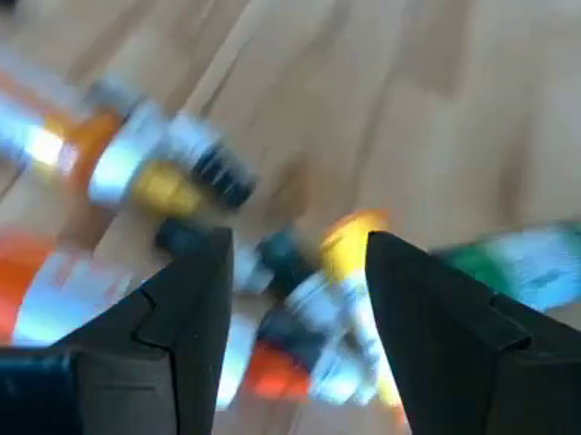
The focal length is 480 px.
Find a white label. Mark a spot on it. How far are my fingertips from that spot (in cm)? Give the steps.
Where the fingertips would meet: at (308, 255), depth: about 11.0 cm
White label: at (537, 261), depth: about 19.7 cm
Forward = object depth - fingertip depth = 19.7 - 11.0 = 8.7 cm
Right of the fingertips: about 10.2 cm
Down from the fingertips: about 1.8 cm
Straight-line distance = sqrt(forward^2 + right^2 + down^2) = sqrt(8.7^2 + 10.2^2 + 1.8^2) = 13.5 cm
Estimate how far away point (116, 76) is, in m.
0.240
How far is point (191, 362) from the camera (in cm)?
6.6
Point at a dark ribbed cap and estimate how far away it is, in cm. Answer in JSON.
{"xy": [224, 176], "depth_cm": 20.7}
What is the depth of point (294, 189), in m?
0.228
